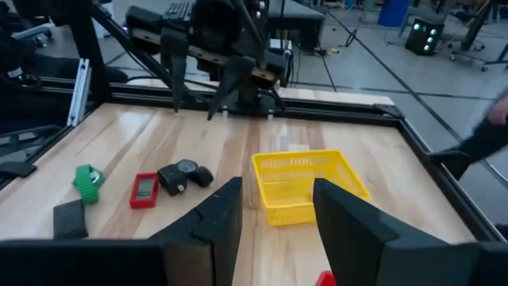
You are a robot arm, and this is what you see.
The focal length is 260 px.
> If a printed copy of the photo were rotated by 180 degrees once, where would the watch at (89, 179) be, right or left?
Right
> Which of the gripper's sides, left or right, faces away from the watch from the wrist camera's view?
Right
